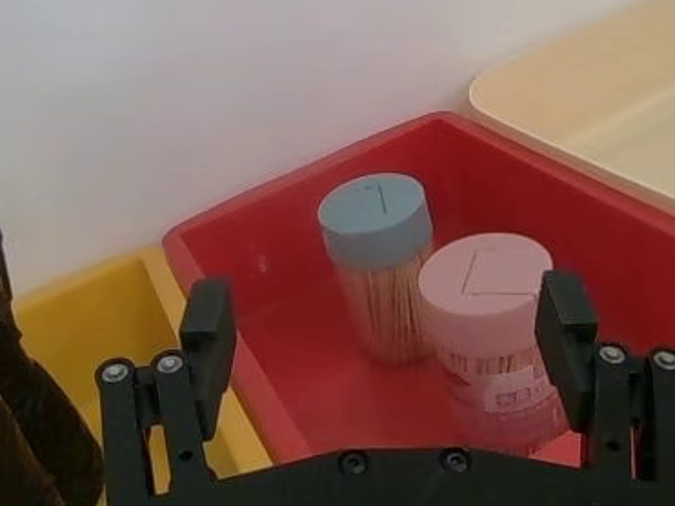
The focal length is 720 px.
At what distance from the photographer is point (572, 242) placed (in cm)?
34.5

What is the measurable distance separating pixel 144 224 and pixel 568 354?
27.6 cm

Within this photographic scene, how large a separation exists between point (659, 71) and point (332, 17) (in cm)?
27.5

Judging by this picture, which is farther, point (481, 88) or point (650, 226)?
point (481, 88)

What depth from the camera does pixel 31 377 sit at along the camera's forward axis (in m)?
0.300

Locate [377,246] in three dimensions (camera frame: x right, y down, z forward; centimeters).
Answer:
(1.8, -0.3, 31.6)

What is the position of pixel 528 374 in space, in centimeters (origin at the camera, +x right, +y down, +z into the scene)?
(6.9, 4.4, 25.9)

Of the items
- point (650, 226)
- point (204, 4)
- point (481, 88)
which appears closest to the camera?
point (650, 226)

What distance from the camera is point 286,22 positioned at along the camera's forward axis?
0.384 meters

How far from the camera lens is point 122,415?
0.146 meters

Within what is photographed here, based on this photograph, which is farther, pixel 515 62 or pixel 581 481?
pixel 515 62

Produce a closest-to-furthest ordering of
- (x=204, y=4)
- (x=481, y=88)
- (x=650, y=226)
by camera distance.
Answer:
(x=650, y=226) < (x=204, y=4) < (x=481, y=88)

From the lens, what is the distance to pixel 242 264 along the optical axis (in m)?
0.404

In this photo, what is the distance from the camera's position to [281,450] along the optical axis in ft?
0.750

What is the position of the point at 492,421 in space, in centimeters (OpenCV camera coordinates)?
(6.0, 6.4, 27.5)

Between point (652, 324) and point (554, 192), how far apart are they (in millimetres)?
78

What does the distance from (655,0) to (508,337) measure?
380mm

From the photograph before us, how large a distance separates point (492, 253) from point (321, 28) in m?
0.188

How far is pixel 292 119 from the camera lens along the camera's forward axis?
15.97 inches

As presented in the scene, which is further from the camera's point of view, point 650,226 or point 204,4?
point 204,4

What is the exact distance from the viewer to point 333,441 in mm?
325

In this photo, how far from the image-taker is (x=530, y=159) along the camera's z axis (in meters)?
0.360

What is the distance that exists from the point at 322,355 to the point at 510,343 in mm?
145
